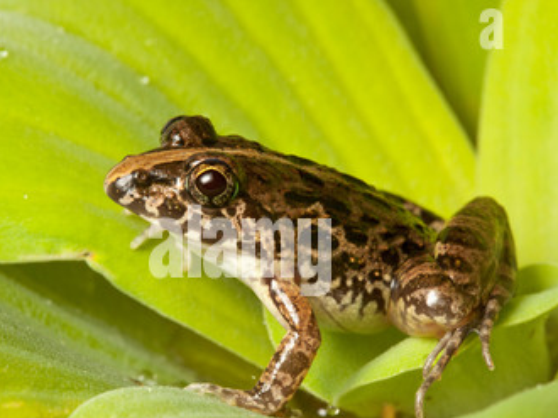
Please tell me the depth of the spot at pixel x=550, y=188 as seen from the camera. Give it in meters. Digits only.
0.13
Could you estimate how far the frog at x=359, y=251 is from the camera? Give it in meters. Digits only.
0.13
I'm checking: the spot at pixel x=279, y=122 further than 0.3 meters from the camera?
nope
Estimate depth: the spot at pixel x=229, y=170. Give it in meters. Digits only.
0.13
